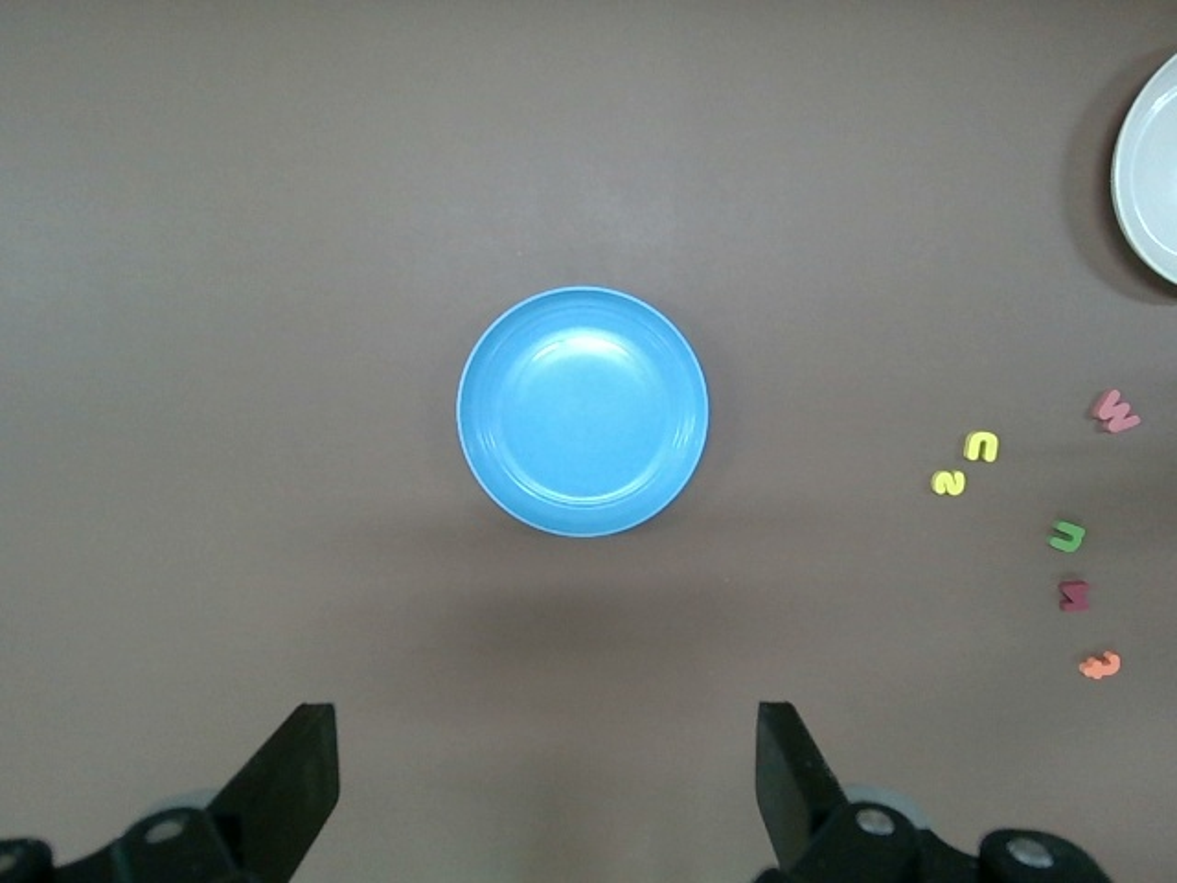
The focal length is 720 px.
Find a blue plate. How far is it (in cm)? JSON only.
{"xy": [582, 390], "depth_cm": 57.6}
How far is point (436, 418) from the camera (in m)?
0.586
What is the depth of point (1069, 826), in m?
0.633
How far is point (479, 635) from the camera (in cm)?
61.1
